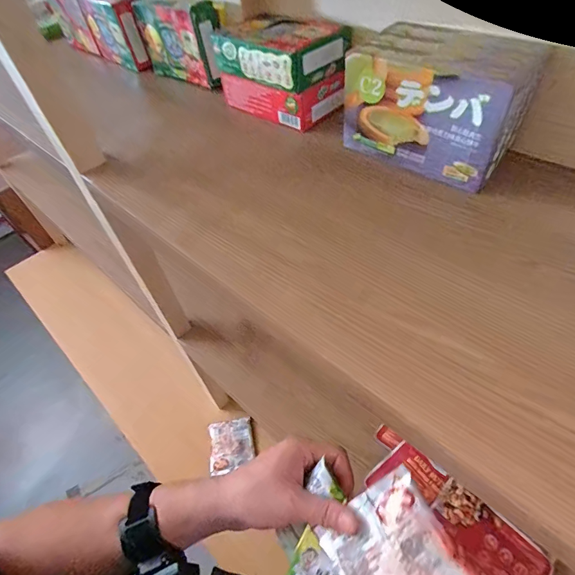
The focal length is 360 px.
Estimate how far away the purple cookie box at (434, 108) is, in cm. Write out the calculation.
Endpoints: (344, 70), (543, 70)
Real size ≈ 18.3 cm
Size in the image = 543 - 344 = 199 px
Distance from the camera = focal length * real size / size in the image = 360 * 18.3 / 199 = 33.1 cm
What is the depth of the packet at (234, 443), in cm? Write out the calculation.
Endpoints: (228, 419), (228, 473)
Real size ≈ 12.5 cm
Size in the image = 473 - 419 = 54 px
Distance from the camera = focal length * real size / size in the image = 360 * 12.5 / 54 = 83.3 cm
